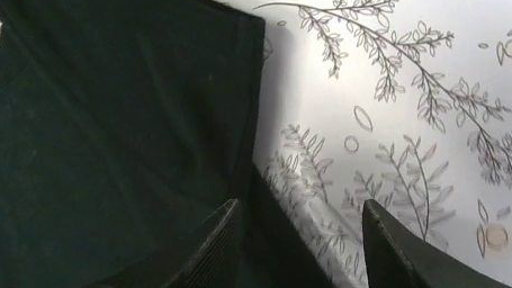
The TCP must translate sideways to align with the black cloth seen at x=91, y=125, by 11.1 cm to the left.
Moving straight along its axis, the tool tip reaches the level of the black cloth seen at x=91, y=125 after 7.8 cm.
